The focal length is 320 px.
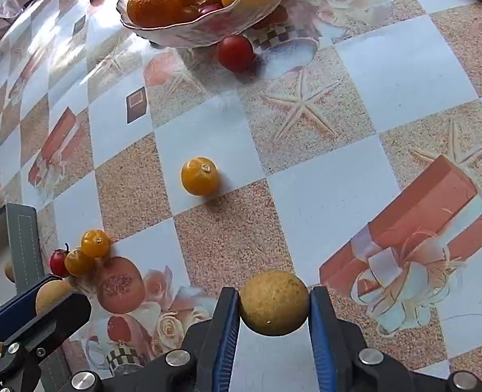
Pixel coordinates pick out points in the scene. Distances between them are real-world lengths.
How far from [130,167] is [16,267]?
14.9 centimetres

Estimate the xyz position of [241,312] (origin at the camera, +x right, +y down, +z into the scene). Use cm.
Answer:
(-0.1, 4.4, 11.4)

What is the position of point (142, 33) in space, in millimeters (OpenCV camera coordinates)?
(-63, -101, 174)

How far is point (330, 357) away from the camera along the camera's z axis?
0.254 ft

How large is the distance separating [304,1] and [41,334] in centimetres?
24.7

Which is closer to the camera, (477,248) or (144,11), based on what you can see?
(477,248)

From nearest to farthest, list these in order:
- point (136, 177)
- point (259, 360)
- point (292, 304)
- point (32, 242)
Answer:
point (292, 304) → point (259, 360) → point (136, 177) → point (32, 242)

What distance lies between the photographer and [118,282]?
8.47 inches

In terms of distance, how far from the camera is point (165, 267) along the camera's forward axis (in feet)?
0.653

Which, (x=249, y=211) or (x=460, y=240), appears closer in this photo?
(x=460, y=240)

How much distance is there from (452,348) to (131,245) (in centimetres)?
21.2

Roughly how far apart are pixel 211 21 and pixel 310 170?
10.1cm

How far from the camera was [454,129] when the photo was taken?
139 mm

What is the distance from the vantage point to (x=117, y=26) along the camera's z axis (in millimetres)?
258

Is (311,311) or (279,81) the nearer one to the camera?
(311,311)

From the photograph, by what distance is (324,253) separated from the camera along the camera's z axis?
0.523ft

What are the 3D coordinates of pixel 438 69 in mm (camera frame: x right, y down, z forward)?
(110, -75, 145)

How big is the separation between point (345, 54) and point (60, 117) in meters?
0.262

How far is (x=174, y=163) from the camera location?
0.674ft

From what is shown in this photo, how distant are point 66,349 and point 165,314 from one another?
136 mm

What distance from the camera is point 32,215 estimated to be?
10.57 inches

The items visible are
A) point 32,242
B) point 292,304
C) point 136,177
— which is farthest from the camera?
point 32,242

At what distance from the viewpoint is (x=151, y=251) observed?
0.672 feet
